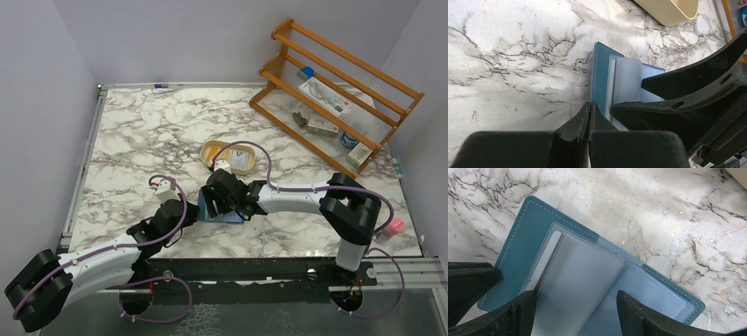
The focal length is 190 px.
### How far do I shift left or right to line up with the card holder at x=524, y=249?
1) left: 3.8cm
2) right: 3.8cm
1) left: 3.8cm

### How far does the hand need to go straight ahead to be even with the card holder at x=524, y=249?
1.9cm

